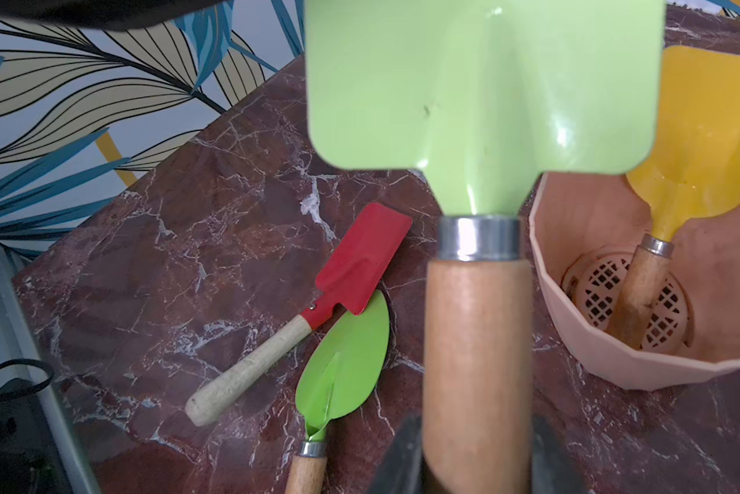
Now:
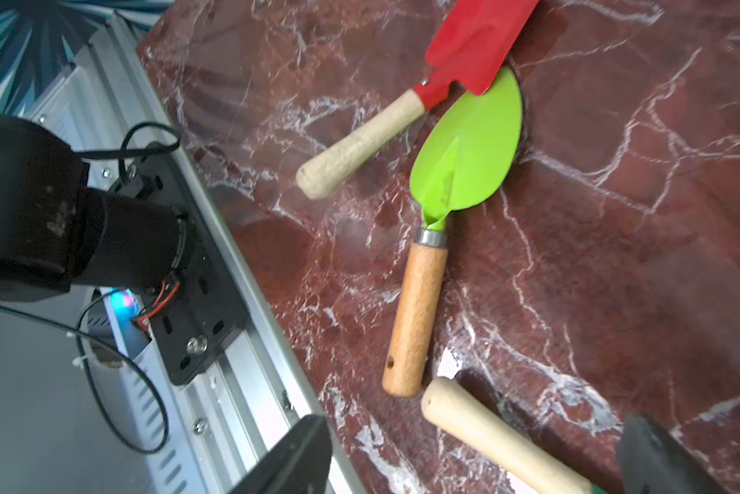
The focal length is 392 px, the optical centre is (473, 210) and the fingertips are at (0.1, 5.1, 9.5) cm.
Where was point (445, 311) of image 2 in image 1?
out of view
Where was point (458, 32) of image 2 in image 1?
[341, 263]
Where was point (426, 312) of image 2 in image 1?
out of view
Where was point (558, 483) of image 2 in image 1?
out of view
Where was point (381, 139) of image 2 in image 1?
[271, 360]
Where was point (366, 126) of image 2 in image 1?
[258, 350]
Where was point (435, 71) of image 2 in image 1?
[322, 296]
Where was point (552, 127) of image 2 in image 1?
[415, 336]
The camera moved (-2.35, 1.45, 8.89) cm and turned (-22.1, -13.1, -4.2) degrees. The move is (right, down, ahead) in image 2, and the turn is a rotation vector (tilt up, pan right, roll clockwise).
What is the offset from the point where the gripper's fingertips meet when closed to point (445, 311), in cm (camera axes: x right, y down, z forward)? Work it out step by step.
In image 1: out of view, so can't triangulate
Depth by eye ≈ 24.1 cm
Right of the camera ≈ -1.7 cm
Down from the camera ≈ 5.8 cm
Offset = (right, down, depth) - fingertips = (-1.7, 5.8, 24.1) - (0.1, 5.1, 9.5) = (-1.8, 0.7, 14.6) cm
Between the fingers? no
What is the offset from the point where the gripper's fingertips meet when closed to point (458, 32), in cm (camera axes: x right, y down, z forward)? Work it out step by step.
In image 1: (341, 263)
Lens distortion: small, but non-square pixels can throw off triangulation
Depth by eye ≈ 27.6 cm
Right of the camera ≈ -1.0 cm
Down from the camera ≈ -11.7 cm
Offset = (right, down, depth) - fingertips = (-1.0, -11.7, 27.6) - (0.1, 5.1, 9.5) = (-1.1, -16.8, 18.1) cm
Between the fingers? no
